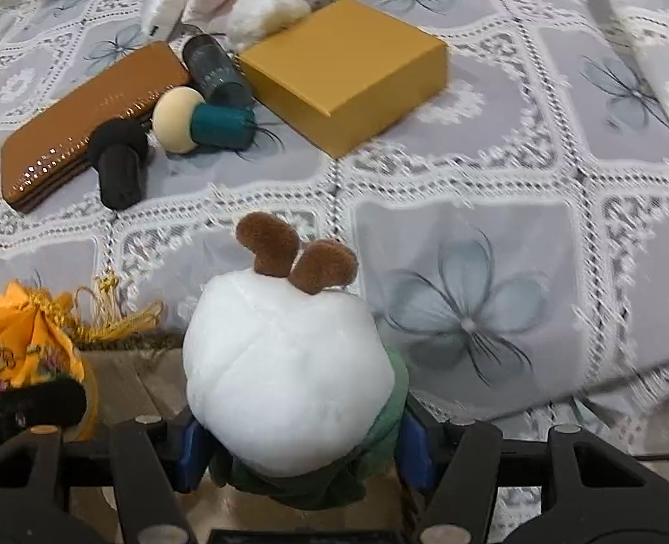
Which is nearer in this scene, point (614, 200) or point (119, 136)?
point (614, 200)

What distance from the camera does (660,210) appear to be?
197mm

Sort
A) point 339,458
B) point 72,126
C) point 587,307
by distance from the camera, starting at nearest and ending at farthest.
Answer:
point 339,458 → point 587,307 → point 72,126

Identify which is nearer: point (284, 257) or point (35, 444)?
point (35, 444)

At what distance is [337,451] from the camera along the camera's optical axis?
0.097 m

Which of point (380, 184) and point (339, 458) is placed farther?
point (380, 184)

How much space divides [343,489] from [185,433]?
4.1cm

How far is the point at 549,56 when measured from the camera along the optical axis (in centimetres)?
24.5

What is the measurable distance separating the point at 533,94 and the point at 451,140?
0.061 meters

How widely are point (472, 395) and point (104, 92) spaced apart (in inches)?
11.68

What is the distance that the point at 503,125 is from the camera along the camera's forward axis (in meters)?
0.234

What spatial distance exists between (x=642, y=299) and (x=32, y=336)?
10.02 inches

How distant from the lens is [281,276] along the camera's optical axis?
0.369 ft

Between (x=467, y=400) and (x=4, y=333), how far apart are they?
8.07 inches

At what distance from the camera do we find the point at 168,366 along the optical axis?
241mm

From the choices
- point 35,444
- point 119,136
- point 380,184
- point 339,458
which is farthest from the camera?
point 119,136

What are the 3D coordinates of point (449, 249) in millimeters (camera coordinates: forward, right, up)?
(210, 51, 10)

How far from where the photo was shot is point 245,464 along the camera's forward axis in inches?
4.01

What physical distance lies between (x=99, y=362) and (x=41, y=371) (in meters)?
0.105

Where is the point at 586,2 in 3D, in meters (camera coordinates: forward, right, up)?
(0.283, 0.191, 0.201)

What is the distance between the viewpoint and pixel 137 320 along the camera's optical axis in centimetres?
22.5

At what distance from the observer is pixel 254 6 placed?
25.3cm

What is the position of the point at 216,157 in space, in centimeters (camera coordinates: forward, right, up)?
(25.9, -6.6, 6.4)
